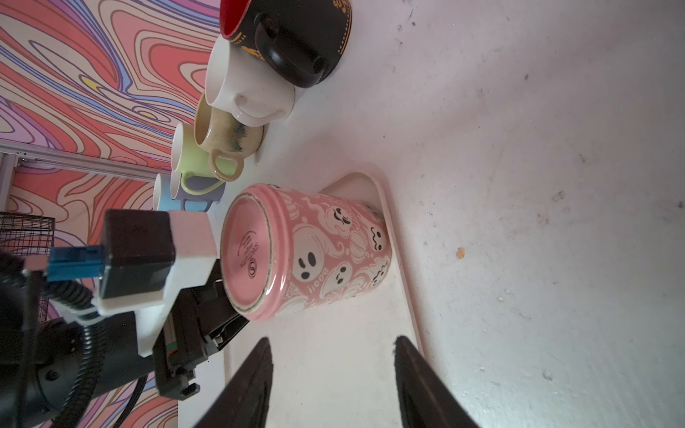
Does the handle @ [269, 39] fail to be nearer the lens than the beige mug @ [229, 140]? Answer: no
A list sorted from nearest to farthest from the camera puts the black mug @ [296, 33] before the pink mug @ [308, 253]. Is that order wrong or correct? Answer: wrong
